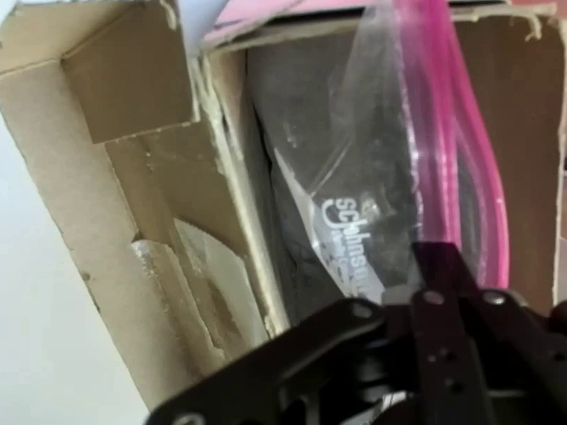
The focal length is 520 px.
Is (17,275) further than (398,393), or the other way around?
(17,275)

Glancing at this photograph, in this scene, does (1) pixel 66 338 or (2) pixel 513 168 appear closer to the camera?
(2) pixel 513 168

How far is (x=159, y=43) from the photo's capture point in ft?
0.482

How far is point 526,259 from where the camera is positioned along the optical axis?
0.188 metres

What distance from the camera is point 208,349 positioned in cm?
25.3

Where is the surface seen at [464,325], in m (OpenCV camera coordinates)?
(0.043, 0.027, 0.118)

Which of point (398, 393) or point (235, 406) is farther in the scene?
point (398, 393)

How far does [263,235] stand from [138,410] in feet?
1.258

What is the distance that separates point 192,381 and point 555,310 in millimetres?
222

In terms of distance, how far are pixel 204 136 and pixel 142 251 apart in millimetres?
115

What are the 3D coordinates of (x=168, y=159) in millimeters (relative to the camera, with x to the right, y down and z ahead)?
(-39, -18, 186)

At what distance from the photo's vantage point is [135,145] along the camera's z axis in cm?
20.5

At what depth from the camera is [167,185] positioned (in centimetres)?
19.7

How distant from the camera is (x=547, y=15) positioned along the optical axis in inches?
5.41

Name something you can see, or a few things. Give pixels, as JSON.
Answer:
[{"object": "clear plastic bag", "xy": [362, 171]}]

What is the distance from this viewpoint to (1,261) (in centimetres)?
41.7

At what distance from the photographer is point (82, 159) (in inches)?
8.90

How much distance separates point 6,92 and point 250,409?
6.56 inches
